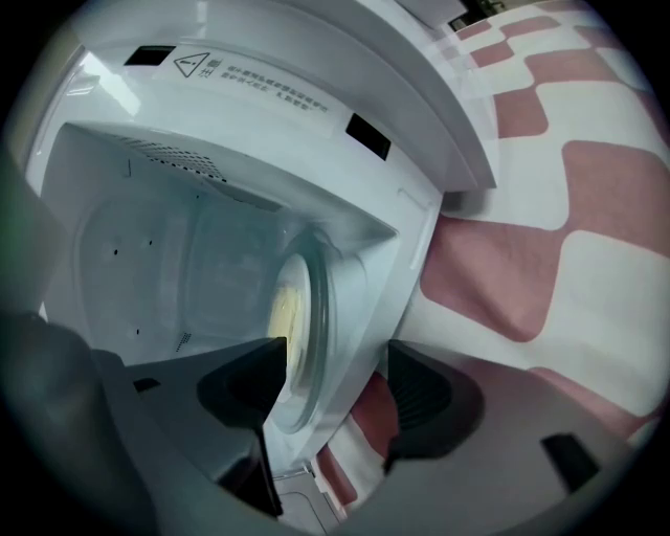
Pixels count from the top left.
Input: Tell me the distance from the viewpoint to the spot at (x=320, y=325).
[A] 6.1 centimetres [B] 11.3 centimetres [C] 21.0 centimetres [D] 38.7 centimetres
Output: B
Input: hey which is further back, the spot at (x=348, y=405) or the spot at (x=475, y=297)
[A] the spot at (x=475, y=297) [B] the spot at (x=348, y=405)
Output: B
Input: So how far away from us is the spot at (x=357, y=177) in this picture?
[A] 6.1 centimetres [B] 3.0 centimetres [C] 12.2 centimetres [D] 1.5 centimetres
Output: A
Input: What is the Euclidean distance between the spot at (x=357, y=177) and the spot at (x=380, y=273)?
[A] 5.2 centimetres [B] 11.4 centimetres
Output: A
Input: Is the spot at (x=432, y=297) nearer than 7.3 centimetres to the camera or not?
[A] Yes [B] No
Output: B
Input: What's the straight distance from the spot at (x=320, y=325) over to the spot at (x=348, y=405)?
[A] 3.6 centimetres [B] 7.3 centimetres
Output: B
